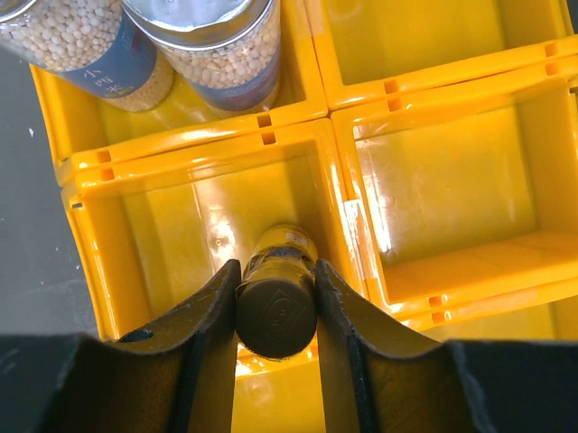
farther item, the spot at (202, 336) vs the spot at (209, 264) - the spot at (209, 264)
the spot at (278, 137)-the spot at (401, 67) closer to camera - the spot at (278, 137)
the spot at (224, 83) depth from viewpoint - 17.0 centimeters
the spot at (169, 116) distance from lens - 26.1 centimeters
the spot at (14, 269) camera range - 26.9 centimeters
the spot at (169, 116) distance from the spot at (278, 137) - 11.5 centimeters
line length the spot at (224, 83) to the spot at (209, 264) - 14.4 centimeters
